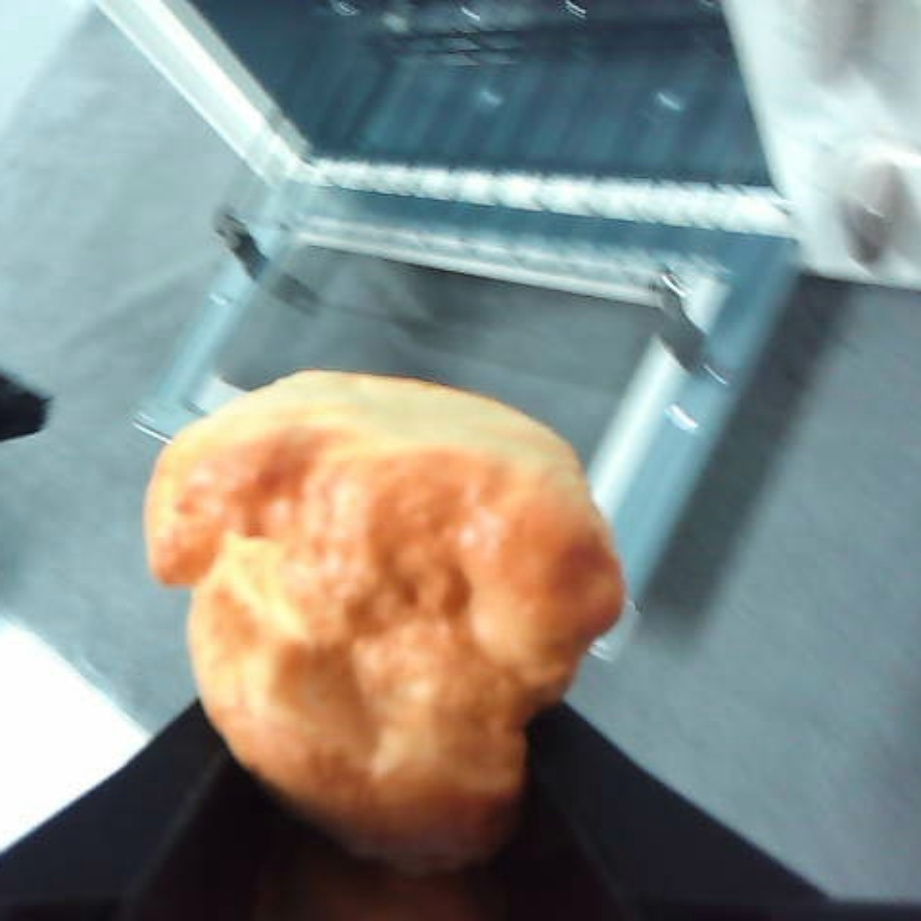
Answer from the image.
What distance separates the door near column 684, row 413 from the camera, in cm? about 31.6 centimeters
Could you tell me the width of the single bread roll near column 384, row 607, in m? about 0.046 meters
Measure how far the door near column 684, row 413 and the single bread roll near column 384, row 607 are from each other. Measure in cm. about 26.3 centimeters
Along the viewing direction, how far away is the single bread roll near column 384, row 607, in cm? about 7.9 centimeters
